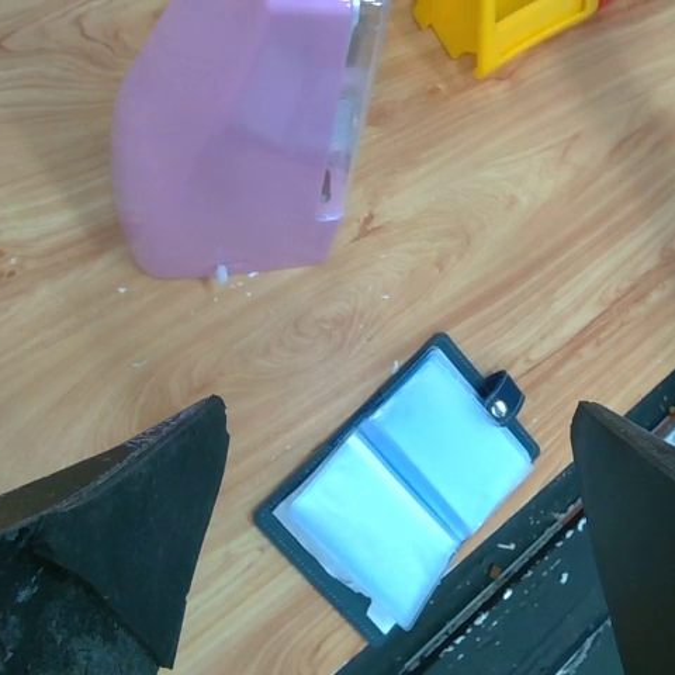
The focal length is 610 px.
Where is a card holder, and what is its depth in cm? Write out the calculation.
Position in the image: (370, 516)
Edge pixels: (316, 585), (517, 386)
Apparent span = sqrt((517 - 316)^2 + (585 - 386)^2) = 283 px
Actual span ≈ 16.4 cm
Depth = focal length * actual span / apparent span = 610 * 16.4 / 283 = 35.3 cm
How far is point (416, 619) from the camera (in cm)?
35.8
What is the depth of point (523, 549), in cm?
40.2
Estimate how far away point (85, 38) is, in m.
0.33
